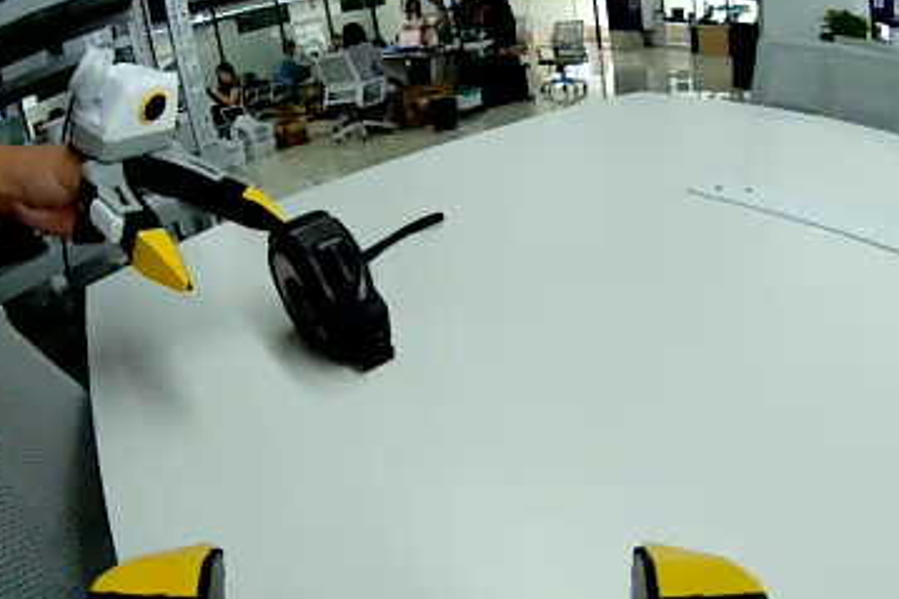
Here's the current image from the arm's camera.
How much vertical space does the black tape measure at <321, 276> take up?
about 80 mm
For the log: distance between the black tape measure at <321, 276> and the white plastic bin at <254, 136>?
about 4960 mm
